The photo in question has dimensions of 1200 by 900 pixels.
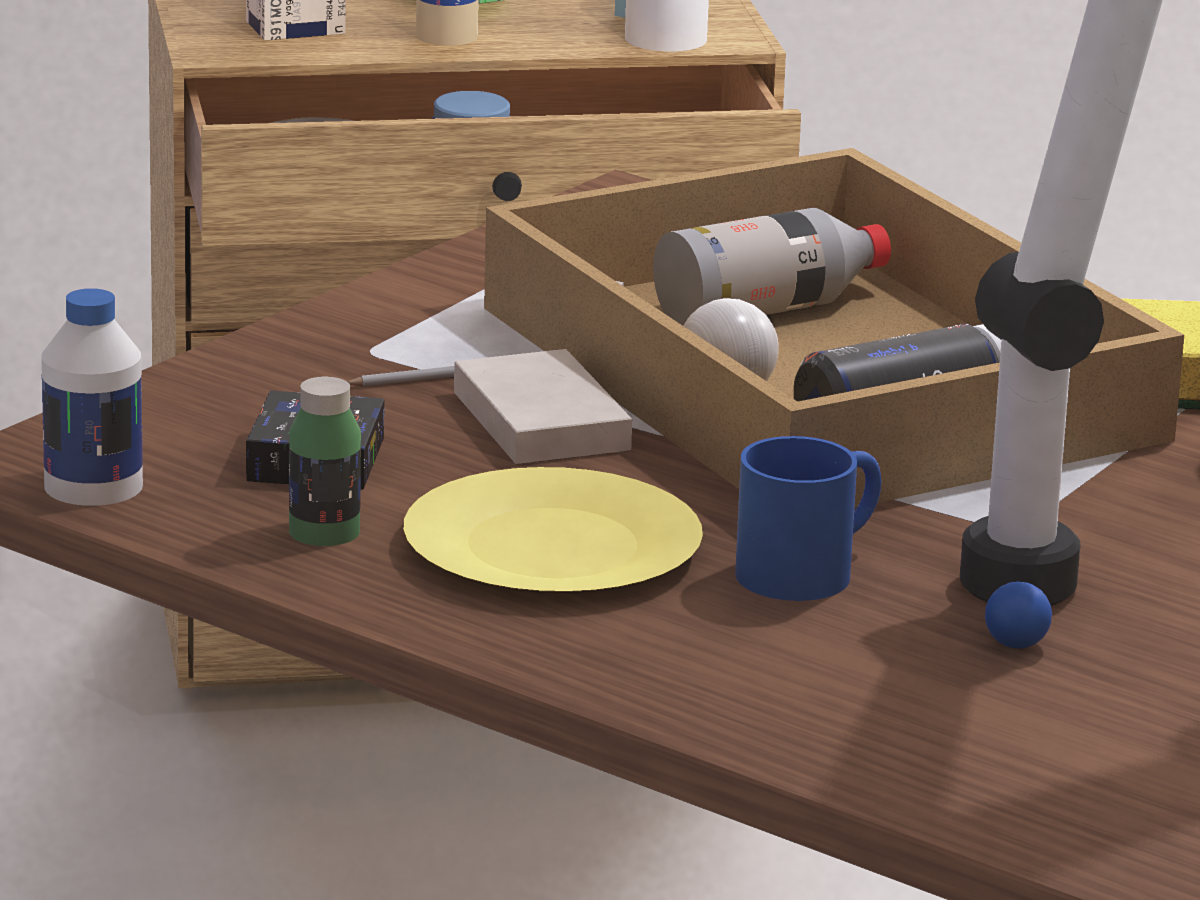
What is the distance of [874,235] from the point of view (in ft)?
9.857

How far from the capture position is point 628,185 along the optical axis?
3007 mm

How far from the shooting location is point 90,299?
263.5 cm

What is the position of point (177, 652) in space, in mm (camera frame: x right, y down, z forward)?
(-424, 203, 4298)

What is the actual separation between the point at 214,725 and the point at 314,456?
1673 millimetres

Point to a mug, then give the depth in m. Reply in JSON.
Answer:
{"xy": [800, 516], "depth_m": 2.543}

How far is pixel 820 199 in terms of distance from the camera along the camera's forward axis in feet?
10.118

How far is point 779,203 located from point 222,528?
1.987 feet

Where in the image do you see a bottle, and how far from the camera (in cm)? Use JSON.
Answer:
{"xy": [92, 405], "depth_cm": 263.4}

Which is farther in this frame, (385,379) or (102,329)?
(385,379)

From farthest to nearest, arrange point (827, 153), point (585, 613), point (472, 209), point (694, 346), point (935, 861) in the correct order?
point (472, 209)
point (827, 153)
point (694, 346)
point (585, 613)
point (935, 861)

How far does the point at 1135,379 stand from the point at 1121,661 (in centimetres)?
32.0

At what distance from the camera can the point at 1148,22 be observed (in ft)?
8.048

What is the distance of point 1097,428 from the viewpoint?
277.0 cm

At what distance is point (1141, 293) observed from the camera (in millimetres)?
5403

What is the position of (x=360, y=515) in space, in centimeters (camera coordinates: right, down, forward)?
(-14.9, 4.1, 266.0)

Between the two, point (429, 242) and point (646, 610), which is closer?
point (646, 610)

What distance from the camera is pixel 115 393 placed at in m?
2.636

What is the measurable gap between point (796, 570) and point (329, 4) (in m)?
1.704
